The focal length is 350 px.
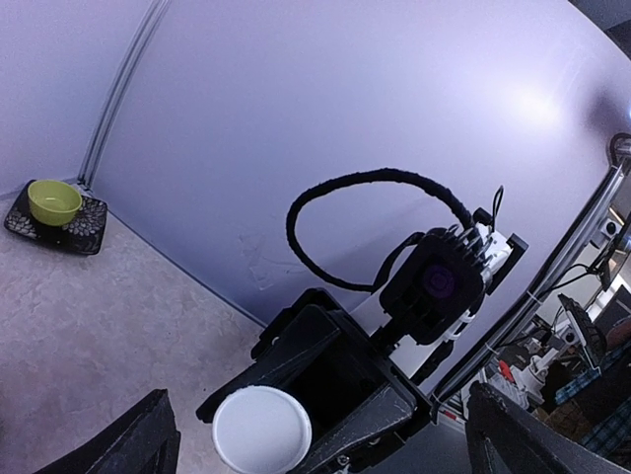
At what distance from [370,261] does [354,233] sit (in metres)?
0.07

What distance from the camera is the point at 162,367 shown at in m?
0.46

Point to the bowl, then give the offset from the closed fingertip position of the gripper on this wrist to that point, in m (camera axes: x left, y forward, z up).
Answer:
(53,200), offset (0.521, 0.455, 0.123)

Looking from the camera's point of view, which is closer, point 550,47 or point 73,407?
point 73,407

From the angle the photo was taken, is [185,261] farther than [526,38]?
Yes

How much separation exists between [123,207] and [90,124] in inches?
8.80

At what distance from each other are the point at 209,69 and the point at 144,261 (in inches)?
16.30

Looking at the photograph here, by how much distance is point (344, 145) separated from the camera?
0.64 m

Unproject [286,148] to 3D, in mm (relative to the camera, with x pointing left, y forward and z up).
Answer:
(59, 665, 173)

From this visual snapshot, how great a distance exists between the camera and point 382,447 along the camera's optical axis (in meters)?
0.15

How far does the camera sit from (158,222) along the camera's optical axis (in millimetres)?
764

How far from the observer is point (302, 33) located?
597mm

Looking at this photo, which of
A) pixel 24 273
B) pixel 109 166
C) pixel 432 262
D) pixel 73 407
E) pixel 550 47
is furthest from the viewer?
pixel 109 166

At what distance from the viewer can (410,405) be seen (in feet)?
0.48

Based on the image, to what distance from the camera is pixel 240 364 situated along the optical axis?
556 mm

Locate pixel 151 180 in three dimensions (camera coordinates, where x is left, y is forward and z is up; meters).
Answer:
(0.383, 0.738, 0.132)

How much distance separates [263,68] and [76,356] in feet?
1.96

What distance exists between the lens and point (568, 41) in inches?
19.39
